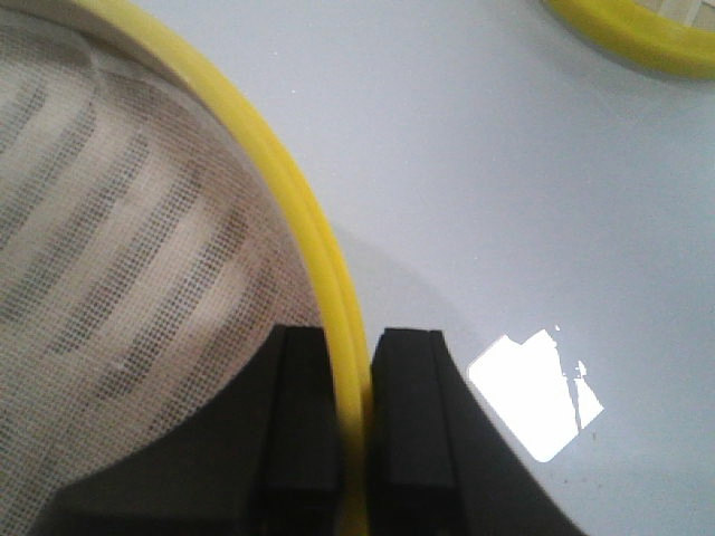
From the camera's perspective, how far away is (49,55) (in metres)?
0.14

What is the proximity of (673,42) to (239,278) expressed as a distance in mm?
239

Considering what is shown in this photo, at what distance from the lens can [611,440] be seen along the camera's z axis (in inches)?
9.73

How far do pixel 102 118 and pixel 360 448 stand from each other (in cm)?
10.8

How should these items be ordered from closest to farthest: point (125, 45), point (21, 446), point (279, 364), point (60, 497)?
point (60, 497)
point (279, 364)
point (125, 45)
point (21, 446)

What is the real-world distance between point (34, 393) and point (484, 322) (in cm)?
17.7

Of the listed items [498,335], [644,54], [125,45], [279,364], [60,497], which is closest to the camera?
[60,497]

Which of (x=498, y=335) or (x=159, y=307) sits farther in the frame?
(x=498, y=335)

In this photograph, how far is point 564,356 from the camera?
252 millimetres

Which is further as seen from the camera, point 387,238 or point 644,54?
point 644,54

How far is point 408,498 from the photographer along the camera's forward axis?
0.236 ft

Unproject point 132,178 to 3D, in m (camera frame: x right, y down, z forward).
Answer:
(-0.060, -0.017, 0.147)

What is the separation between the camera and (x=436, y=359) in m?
0.10

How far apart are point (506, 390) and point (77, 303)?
17.9 centimetres

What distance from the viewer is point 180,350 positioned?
5.79 inches

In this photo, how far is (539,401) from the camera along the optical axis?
9.70 inches

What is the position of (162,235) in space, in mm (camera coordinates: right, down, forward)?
(-53, -2, 148)

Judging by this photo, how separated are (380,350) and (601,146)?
0.21 m

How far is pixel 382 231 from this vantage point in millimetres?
252

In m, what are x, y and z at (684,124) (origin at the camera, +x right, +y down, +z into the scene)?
(0.165, -0.060, 0.280)

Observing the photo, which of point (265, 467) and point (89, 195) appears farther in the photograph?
point (89, 195)

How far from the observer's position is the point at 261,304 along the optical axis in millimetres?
146

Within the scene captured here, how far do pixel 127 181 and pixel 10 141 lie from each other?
3.3 centimetres
